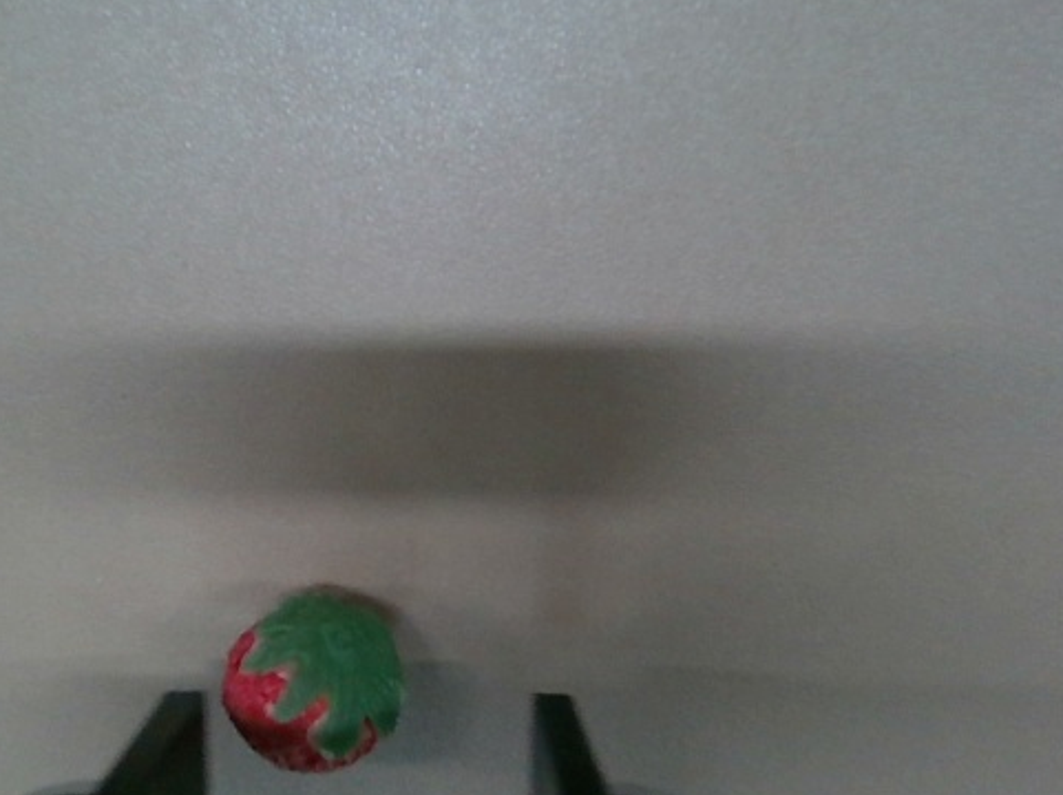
1. Width of the strawberry at pixel x=312, y=687 please. Round it.
1 in
